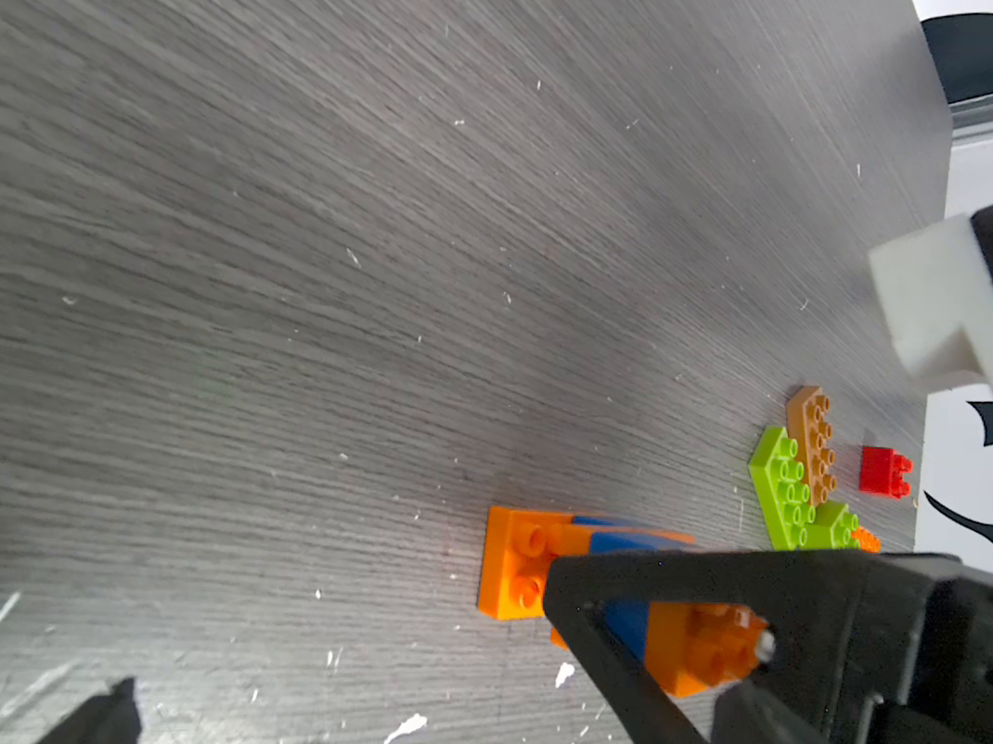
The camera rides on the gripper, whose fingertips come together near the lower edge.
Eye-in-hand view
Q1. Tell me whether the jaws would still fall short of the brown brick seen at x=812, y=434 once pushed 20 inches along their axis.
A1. No.

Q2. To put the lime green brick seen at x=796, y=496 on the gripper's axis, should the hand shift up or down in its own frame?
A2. Move the gripper down.

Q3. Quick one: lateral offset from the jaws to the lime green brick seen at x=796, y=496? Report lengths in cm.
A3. Looks like 22 centimeters to the right.

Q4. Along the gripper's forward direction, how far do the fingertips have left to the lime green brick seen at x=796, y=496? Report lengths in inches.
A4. Around 9 inches to go.

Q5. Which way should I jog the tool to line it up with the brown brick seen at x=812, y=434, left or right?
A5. Right, no doubt.

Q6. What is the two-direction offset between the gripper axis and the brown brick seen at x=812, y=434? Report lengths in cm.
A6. Go 24 centimeters to the right and 10 centimeters down.

